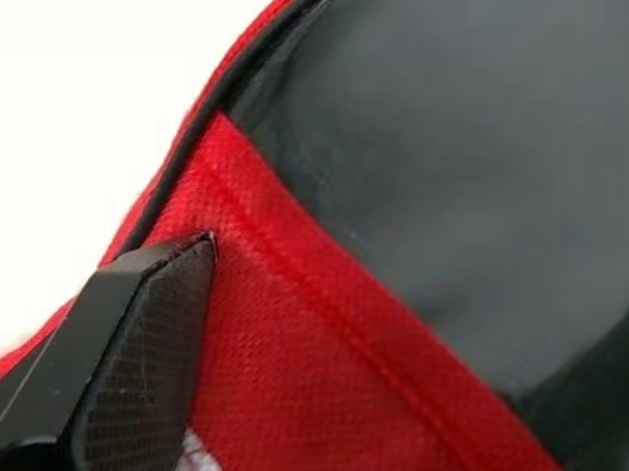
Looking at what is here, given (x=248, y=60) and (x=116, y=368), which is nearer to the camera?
(x=116, y=368)

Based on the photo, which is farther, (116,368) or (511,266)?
(511,266)

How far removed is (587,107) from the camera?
0.353ft

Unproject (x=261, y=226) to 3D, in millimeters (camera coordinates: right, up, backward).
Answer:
(-8, 2, -103)

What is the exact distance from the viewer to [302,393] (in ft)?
0.31

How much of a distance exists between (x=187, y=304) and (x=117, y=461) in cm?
2.6

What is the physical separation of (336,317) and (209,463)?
0.03 meters

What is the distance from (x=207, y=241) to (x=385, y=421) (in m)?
0.04

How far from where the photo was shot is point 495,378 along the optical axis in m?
0.10

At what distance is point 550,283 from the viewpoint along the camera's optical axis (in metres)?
0.10

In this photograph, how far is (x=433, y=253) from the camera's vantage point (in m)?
0.10

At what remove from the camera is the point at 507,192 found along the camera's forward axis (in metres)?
0.10

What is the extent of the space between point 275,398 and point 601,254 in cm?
5.4

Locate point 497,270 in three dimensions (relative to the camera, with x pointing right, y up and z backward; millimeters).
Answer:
(28, -5, -101)

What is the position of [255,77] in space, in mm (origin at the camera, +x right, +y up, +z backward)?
(-10, 27, -112)

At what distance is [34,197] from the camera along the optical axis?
0.13m

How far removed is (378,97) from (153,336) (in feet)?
0.18

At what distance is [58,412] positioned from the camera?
0.210 ft

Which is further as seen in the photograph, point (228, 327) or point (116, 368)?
point (228, 327)

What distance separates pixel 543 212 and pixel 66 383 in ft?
0.24

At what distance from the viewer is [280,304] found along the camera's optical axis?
0.10m
